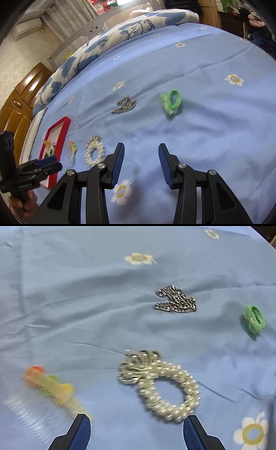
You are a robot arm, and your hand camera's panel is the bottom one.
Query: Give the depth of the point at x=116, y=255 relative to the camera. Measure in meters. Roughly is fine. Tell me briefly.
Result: In this image, the depth of the point at x=116, y=255 is roughly 0.30 meters.
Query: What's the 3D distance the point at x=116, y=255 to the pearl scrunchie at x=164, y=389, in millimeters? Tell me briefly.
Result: The straight-line distance between the point at x=116, y=255 and the pearl scrunchie at x=164, y=389 is 228 millimeters.
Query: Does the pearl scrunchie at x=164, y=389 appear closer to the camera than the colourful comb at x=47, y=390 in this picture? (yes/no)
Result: no
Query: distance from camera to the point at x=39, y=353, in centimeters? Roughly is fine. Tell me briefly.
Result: The distance from the camera to the point at x=39, y=353 is 18 centimeters.
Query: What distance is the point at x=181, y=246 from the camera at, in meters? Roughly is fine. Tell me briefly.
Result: The point at x=181, y=246 is at a depth of 0.37 meters.
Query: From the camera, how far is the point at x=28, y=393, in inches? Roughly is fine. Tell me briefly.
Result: The point at x=28, y=393 appears at a camera distance of 6 inches.
